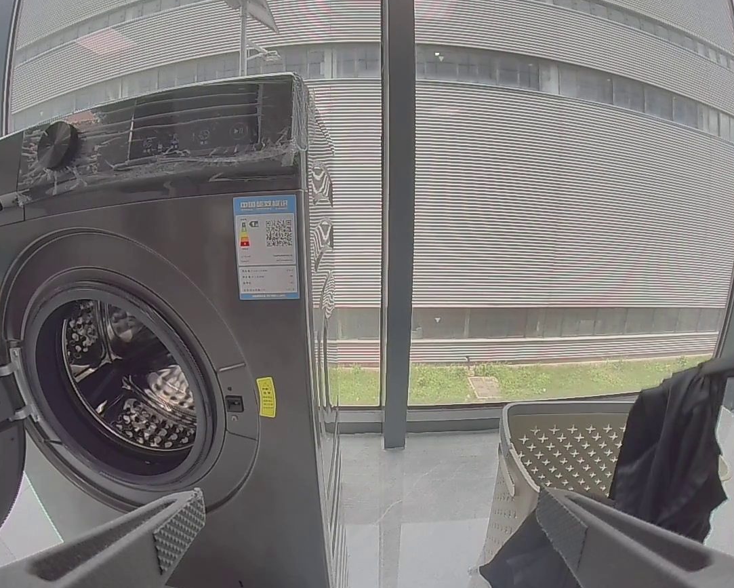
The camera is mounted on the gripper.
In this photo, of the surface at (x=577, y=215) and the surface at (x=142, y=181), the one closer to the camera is the surface at (x=142, y=181).
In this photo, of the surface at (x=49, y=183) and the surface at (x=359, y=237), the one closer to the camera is the surface at (x=49, y=183).
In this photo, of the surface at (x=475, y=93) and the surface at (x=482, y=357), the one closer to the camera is the surface at (x=475, y=93).
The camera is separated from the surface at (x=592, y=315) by 109.7 cm.
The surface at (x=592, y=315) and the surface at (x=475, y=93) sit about 81.7 cm from each other.
